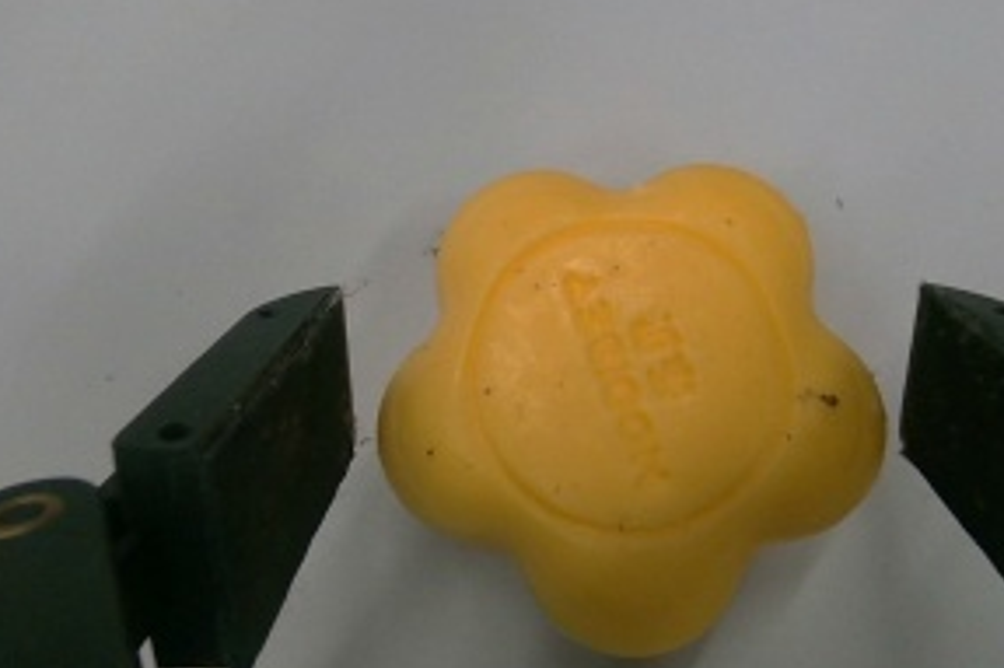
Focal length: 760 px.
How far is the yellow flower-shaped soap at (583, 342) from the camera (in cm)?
9.7
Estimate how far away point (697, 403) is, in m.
0.091
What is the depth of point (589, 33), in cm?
14.4
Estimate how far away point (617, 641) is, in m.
0.091
